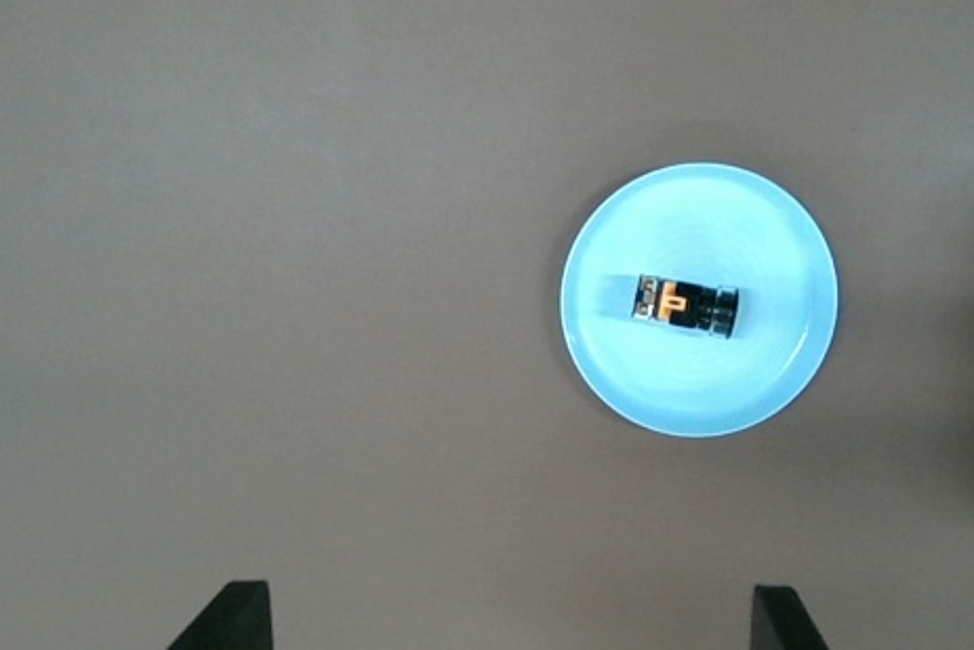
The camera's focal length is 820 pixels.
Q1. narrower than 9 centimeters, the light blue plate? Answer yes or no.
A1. No

